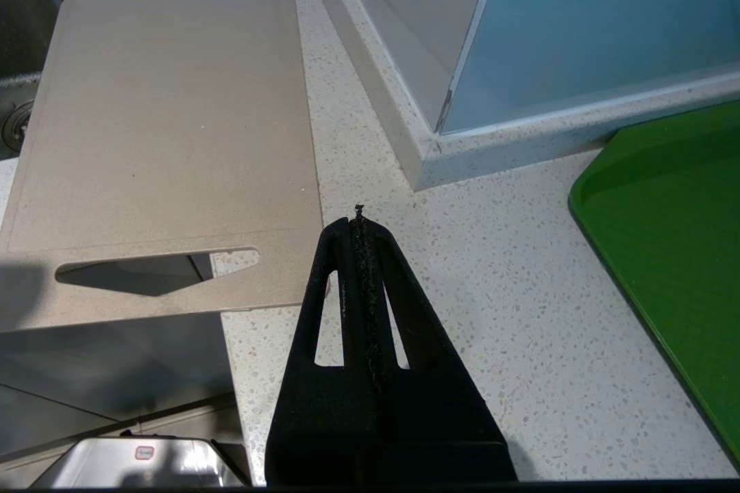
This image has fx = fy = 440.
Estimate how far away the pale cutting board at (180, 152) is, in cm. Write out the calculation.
Real size ≈ 24.6 cm
Edges: (18, 167), (311, 140)
Apparent size = √((311 - 18)² + (167 - 140)²) = 294 px
Depth = focal length × real size / apparent size = 440 × 24.6 / 294 = 36.8 cm
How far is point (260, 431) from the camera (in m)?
0.275
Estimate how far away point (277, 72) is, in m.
0.414
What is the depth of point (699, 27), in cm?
29.6
